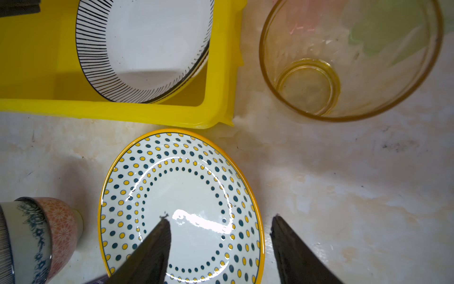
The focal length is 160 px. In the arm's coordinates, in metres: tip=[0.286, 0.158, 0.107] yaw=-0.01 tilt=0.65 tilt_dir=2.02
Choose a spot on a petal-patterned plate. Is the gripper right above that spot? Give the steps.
Petal-patterned plate: pixel (172, 175)
Where the gripper would land: (241, 194)
Gap right in the picture ≈ -0.094 m
Gap up in the picture ≈ 0.012 m
Picture right, in the arm's axes = (cos(yaw), sin(yaw)) = (cos(-0.01), sin(-0.01)) = (1.000, -0.010)
Picture up, in the arm's axes = (-sin(yaw), cos(yaw)) = (0.010, 1.000)
Move = gap right * picture right + gap up * picture up = -0.094 * (1.000, -0.010) + 0.012 * (0.010, 1.000) = (-0.094, 0.013) m
New position = tip + move = (0.286, 0.158) + (-0.094, 0.013) = (0.192, 0.171) m
Length of the move = sqrt((-0.094)^2 + 0.013^2) = 0.095 m
Lined up (within 0.02 m)? 0.095 >= 0.02, so no
